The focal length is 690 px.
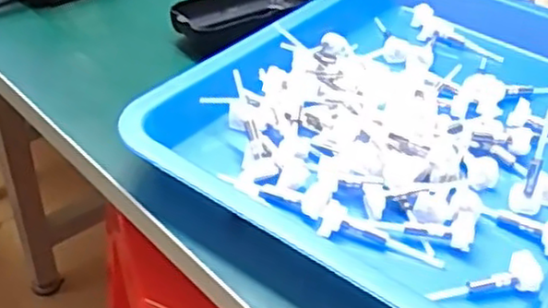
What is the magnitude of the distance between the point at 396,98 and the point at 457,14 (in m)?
0.156

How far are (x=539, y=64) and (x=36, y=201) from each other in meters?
0.906

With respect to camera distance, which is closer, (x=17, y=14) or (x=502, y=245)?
(x=502, y=245)

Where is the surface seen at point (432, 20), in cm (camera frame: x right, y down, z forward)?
(12.5, -10.5, 55.0)

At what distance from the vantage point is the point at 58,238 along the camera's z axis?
1239 mm

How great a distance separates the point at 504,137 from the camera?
0.426 m

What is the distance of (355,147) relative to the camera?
1.332ft

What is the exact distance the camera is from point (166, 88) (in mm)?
416

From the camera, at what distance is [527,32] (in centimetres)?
54.1

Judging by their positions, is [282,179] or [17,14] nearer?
[282,179]

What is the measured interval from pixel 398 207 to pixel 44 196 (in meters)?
0.931

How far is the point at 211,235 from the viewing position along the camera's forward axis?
373 millimetres

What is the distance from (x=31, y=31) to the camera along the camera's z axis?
53.6 centimetres

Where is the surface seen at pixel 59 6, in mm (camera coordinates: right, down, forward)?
(-177, -121, 570)

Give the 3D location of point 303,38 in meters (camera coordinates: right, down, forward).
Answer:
(0.022, -0.088, 0.528)

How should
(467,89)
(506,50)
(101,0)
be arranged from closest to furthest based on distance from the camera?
1. (467,89)
2. (506,50)
3. (101,0)

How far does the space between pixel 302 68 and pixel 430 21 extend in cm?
15.1

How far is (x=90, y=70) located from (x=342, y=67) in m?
0.182

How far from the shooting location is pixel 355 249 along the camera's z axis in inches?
14.20

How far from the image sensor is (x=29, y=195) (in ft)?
3.835

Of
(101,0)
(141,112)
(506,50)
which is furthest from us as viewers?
(101,0)

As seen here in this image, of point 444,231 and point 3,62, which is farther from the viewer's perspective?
point 3,62

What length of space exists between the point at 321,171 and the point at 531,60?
0.752 ft
